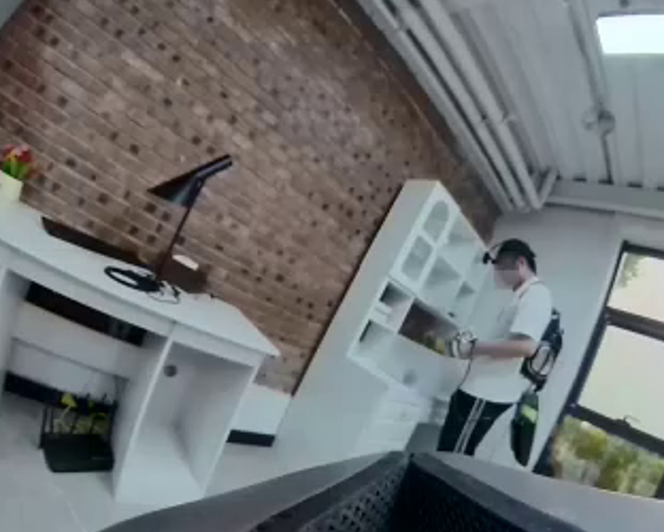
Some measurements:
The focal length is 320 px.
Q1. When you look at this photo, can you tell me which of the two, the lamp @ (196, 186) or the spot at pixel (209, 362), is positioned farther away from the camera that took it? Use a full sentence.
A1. Of the pair the lamp @ (196, 186) and the spot at pixel (209, 362), the one farther out is the spot at pixel (209, 362).

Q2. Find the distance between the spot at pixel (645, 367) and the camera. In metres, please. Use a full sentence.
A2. In camera coordinates, the spot at pixel (645, 367) has a depth of 1.609m.

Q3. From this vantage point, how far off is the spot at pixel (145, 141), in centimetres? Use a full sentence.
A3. The camera sees the spot at pixel (145, 141) at a depth of 127.3cm.

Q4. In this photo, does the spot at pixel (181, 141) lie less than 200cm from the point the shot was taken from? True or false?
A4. True.

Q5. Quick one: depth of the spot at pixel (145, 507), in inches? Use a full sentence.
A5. The camera sees the spot at pixel (145, 507) at a depth of 36.8in.

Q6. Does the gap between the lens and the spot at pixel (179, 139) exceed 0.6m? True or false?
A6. True.

